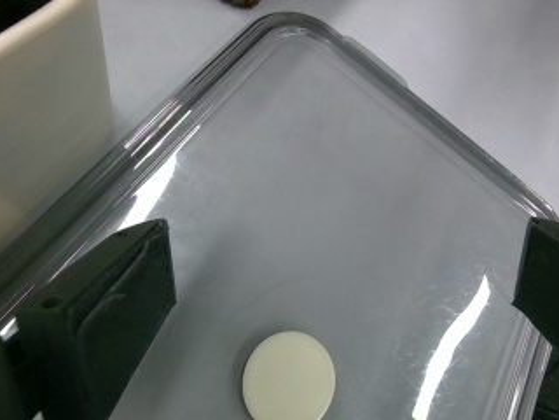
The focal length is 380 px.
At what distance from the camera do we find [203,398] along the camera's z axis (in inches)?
5.29

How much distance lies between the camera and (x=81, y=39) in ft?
0.305

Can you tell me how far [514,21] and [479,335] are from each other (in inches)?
8.20

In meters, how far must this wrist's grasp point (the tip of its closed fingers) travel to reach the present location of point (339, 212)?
0.057

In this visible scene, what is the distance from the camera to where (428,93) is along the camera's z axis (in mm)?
203

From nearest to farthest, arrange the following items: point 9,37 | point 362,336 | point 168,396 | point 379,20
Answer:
1. point 9,37
2. point 168,396
3. point 362,336
4. point 379,20

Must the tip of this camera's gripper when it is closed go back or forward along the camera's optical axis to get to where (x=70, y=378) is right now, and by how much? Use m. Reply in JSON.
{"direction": "back", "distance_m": 0.053}

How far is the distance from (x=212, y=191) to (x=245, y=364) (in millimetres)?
67

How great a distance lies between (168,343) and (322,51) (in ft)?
0.496

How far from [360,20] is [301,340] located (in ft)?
0.557

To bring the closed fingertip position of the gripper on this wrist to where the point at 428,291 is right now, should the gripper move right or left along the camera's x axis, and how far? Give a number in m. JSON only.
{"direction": "right", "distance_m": 0.050}

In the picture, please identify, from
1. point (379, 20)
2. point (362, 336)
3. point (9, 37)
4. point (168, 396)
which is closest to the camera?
point (9, 37)

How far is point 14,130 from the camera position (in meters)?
0.096

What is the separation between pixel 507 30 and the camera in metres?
0.237

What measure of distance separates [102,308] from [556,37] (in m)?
0.320

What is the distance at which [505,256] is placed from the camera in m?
0.186

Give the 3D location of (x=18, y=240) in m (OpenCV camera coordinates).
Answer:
(-0.087, 0.010, 0.133)

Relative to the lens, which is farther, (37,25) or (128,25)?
(128,25)

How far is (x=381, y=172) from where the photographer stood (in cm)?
18.0

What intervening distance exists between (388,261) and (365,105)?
0.259ft

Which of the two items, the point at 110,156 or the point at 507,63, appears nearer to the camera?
the point at 110,156

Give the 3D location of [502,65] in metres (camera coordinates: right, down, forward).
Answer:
(0.140, -0.090, 0.226)

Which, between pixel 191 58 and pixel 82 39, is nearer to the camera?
pixel 82 39

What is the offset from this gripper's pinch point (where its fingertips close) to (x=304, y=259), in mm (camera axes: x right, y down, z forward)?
(-7, 13, 46)

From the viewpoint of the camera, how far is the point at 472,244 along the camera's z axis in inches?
7.20

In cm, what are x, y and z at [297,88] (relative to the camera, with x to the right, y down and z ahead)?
(0.9, -5.8, 18.1)

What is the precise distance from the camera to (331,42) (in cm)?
19.3
